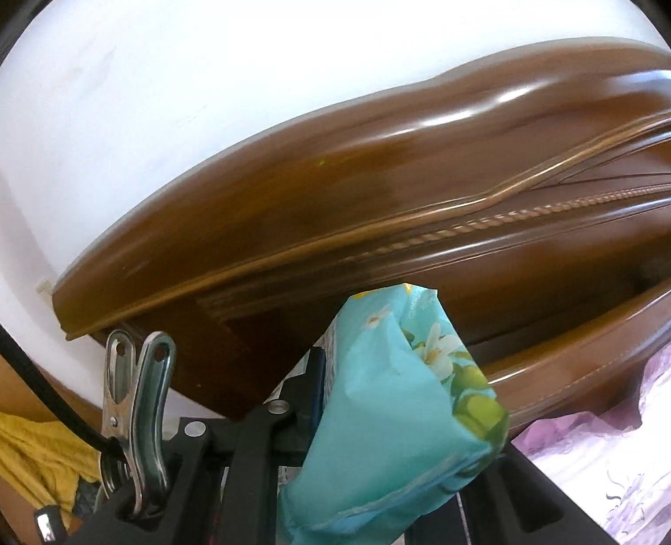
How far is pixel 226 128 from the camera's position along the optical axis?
0.419 feet

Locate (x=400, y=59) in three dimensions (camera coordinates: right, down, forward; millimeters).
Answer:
(32, -109, 104)

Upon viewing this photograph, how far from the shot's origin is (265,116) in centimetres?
12.5

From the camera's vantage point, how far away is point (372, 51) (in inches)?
4.01

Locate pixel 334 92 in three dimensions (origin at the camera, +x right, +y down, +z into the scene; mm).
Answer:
(-1, -93, 118)

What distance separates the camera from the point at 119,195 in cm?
14.6

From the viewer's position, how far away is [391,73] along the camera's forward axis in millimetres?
110

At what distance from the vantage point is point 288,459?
0.065m

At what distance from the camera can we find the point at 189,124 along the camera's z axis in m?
0.124

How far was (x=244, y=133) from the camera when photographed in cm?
13.1

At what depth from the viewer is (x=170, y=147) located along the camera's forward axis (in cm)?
13.1
